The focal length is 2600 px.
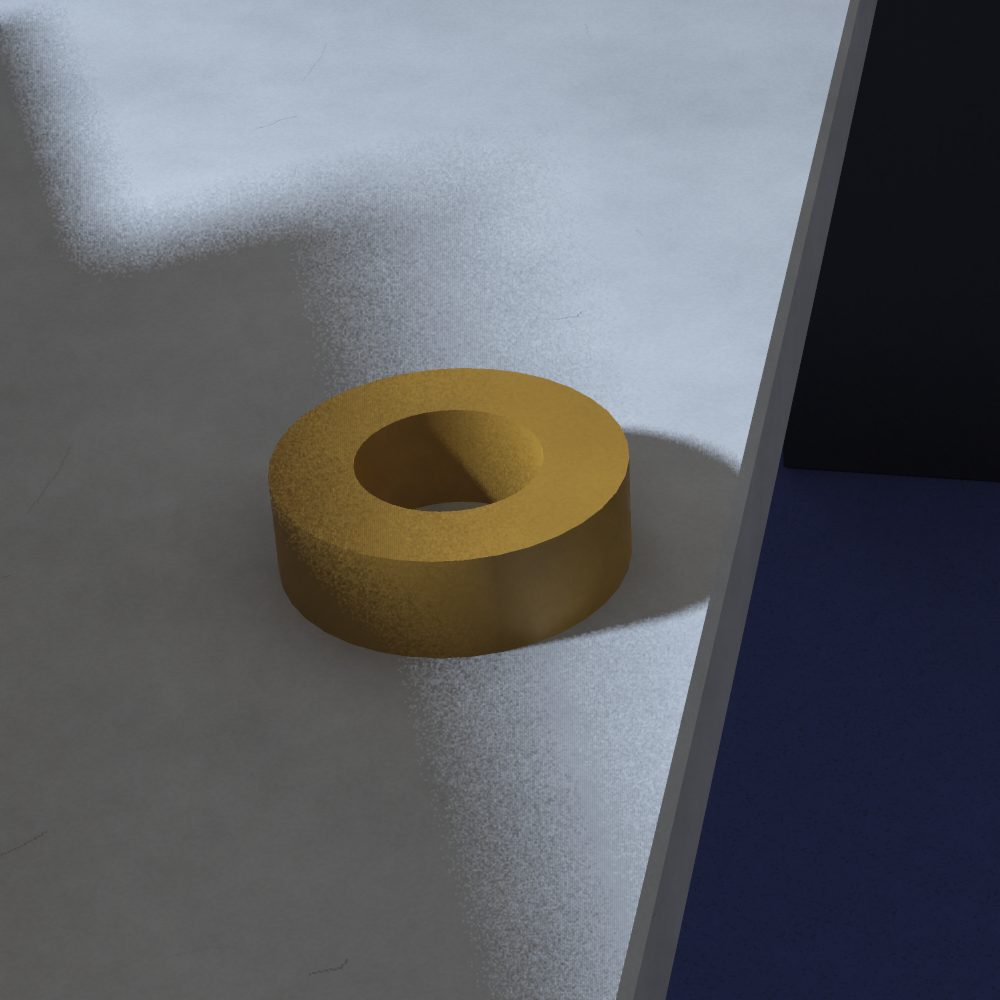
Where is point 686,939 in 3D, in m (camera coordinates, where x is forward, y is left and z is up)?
(1.485, -0.106, -0.251)

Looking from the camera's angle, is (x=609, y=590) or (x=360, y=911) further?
(x=609, y=590)

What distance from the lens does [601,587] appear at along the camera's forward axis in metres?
0.430

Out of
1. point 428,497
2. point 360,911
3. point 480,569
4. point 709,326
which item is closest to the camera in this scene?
point 360,911

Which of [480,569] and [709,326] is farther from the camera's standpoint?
[709,326]

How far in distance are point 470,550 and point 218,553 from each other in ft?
0.189

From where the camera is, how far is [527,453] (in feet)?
1.466

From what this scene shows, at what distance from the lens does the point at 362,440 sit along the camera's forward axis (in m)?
0.443

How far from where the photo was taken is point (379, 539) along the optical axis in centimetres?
41.7

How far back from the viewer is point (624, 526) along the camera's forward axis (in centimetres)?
43.4

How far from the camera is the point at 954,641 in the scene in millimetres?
1710

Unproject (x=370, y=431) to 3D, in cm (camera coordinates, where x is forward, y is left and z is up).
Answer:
(44.5, 2.2, 1.2)

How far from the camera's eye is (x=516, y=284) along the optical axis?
52.7 cm

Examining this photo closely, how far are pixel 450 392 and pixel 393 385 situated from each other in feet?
0.035

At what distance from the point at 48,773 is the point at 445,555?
0.231 ft

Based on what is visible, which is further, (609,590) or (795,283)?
(795,283)

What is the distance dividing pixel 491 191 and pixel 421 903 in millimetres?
228

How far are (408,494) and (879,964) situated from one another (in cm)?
106.2

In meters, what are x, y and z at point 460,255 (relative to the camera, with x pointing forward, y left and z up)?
(0.539, 0.008, 0.051)

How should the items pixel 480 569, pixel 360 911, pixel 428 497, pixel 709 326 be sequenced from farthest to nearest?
pixel 709 326 → pixel 428 497 → pixel 480 569 → pixel 360 911

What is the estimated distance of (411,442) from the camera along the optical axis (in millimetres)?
452

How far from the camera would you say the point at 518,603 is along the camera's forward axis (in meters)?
0.418

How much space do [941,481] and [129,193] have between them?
1361 millimetres
